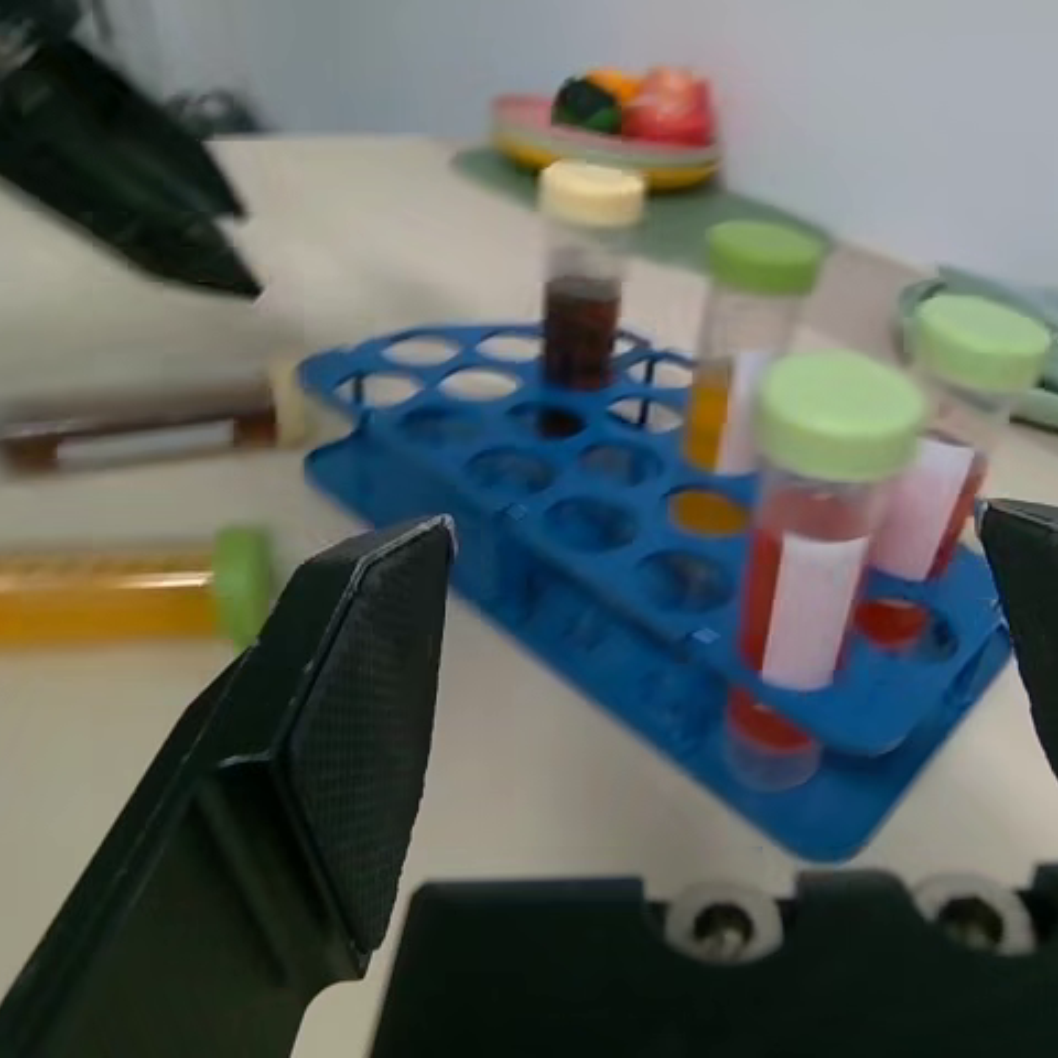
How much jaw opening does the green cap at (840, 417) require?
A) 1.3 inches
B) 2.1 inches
A
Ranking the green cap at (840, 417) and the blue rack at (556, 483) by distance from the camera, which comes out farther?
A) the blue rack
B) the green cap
A
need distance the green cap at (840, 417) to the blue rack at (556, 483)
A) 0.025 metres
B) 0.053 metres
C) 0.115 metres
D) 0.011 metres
C
